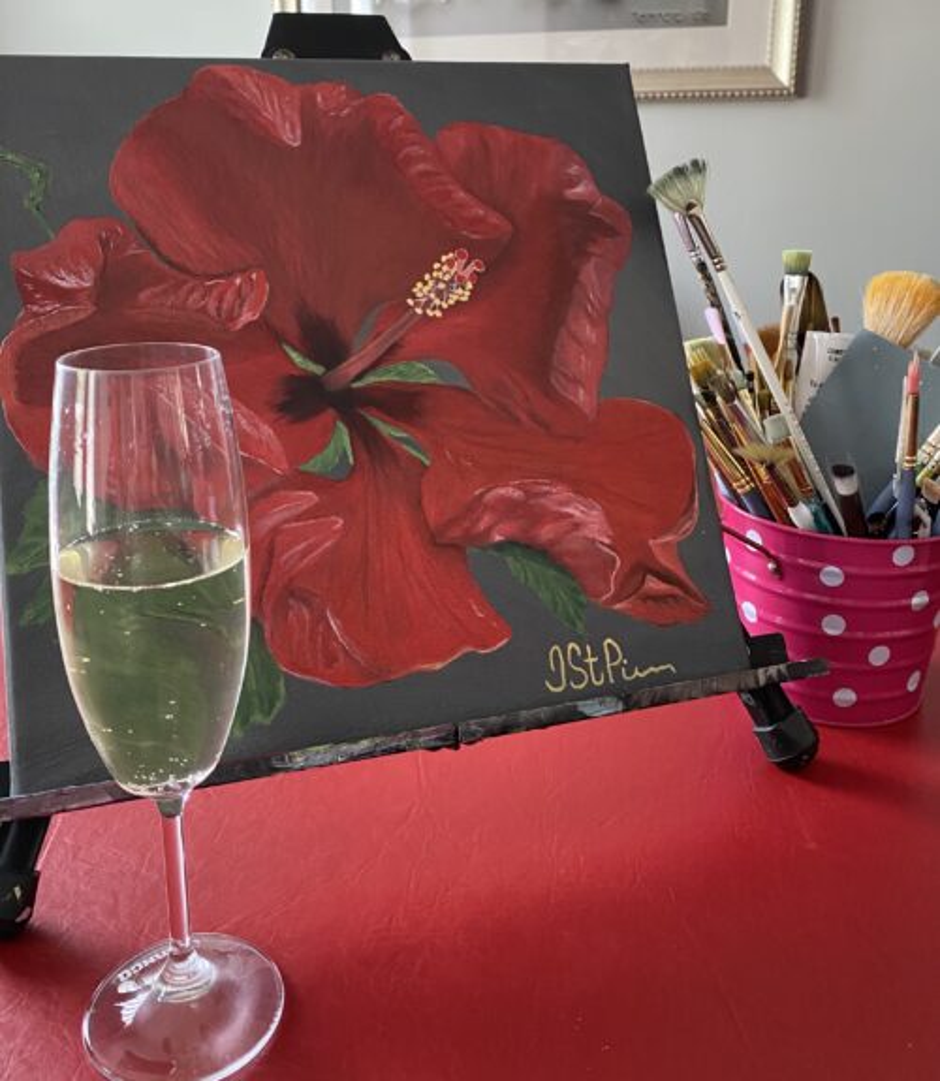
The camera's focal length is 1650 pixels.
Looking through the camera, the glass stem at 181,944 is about 576 mm away.
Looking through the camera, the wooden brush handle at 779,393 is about 721 mm away.
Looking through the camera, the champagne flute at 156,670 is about 532 mm away.
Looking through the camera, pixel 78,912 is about 613 mm away.
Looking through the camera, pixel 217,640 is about 541 mm away.
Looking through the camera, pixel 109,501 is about 530 mm away.
